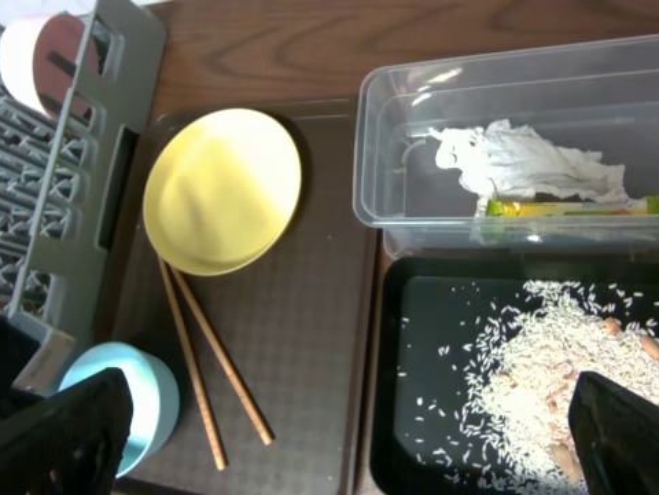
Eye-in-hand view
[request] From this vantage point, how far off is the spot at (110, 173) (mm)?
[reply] The camera sees the spot at (110, 173) at a depth of 507 mm.
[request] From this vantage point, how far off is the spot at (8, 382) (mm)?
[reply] The camera sees the spot at (8, 382) at a depth of 291 mm.
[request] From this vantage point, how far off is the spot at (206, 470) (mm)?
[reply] The camera sees the spot at (206, 470) at a depth of 414 mm.
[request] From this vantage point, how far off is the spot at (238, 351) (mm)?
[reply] The camera sees the spot at (238, 351) at a depth of 434 mm.
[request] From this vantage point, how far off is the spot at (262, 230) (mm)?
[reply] The camera sees the spot at (262, 230) at a depth of 459 mm.
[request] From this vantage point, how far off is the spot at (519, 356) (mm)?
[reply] The camera sees the spot at (519, 356) at a depth of 355 mm.
